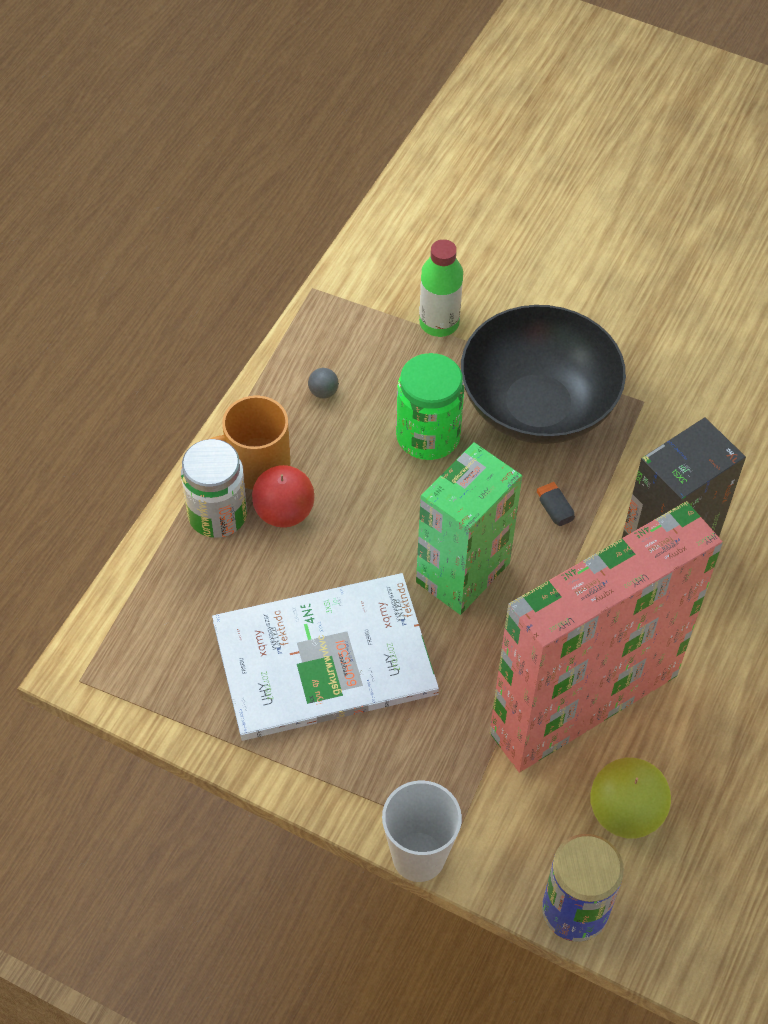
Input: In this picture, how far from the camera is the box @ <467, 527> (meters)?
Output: 1.71
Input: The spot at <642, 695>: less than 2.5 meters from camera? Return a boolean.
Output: True
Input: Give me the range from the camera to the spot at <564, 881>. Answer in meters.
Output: 1.57
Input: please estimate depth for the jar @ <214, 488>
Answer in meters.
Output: 1.82
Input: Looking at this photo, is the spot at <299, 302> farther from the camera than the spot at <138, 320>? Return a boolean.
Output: False
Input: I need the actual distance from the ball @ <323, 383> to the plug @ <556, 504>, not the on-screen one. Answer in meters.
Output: 0.31
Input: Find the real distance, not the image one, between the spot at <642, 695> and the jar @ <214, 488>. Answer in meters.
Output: 0.51
